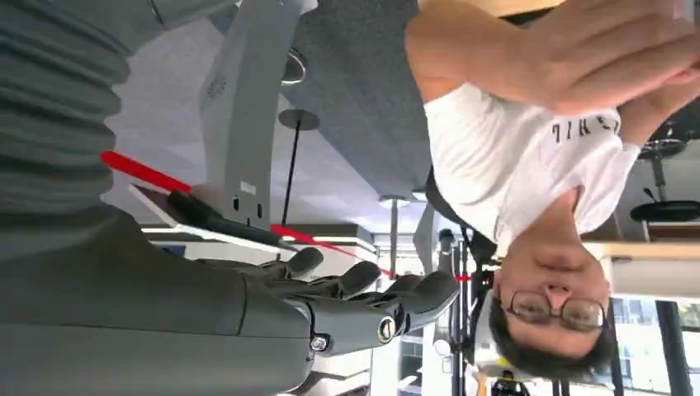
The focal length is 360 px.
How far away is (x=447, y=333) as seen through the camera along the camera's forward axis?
1694 millimetres

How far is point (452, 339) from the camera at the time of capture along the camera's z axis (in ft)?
5.532

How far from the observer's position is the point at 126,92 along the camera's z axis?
2.244m
